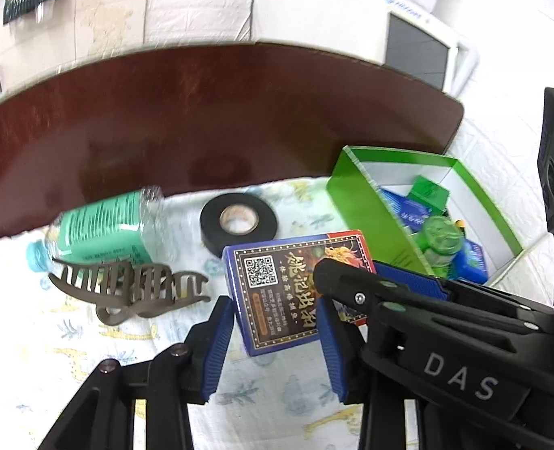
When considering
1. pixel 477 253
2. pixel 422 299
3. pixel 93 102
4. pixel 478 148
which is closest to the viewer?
pixel 422 299

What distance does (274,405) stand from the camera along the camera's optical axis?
0.150 metres

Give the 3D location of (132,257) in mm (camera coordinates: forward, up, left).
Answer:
(167, -24, 111)

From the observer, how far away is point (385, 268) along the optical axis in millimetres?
137

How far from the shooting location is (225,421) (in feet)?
0.443

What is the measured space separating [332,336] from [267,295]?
0.043 meters

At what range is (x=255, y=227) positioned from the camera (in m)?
0.229

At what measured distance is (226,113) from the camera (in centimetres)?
18.9

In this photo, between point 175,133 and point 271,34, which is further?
point 271,34

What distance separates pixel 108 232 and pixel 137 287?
1.81 inches

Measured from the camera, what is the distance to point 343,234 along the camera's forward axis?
0.140 meters

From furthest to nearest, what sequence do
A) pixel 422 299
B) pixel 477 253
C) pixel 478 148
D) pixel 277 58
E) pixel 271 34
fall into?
pixel 271 34
pixel 478 148
pixel 477 253
pixel 277 58
pixel 422 299

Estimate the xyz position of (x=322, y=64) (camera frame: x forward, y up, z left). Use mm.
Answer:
(180, 140, -38)

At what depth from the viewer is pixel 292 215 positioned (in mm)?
271

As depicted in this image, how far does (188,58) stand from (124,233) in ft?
0.438

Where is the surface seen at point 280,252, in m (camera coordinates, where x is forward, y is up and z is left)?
(0.127, -0.014, -0.002)

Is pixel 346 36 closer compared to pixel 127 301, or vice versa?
pixel 127 301

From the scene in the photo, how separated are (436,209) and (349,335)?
0.308 metres

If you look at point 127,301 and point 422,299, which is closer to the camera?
point 422,299

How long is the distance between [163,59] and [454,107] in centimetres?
37.7

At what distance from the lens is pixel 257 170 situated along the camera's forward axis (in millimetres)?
251

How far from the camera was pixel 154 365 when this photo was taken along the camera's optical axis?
0.207 feet

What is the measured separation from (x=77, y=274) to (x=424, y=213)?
1.264 feet
